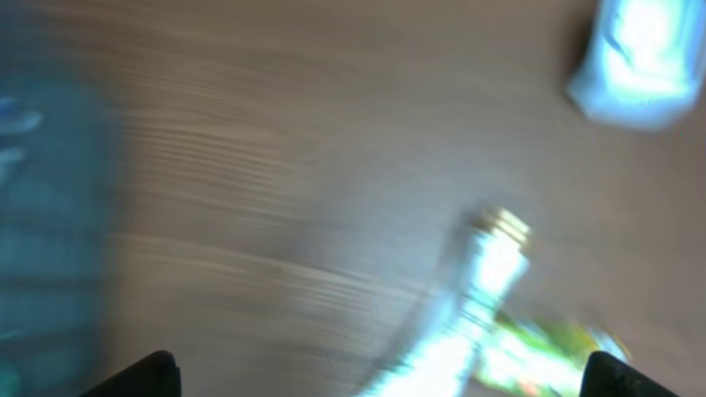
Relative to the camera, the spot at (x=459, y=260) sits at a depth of 431mm.
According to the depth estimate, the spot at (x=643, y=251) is 439mm from the camera.
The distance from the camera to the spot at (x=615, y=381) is 74mm.
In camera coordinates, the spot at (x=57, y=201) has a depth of 428mm.
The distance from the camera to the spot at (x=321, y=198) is 440mm.
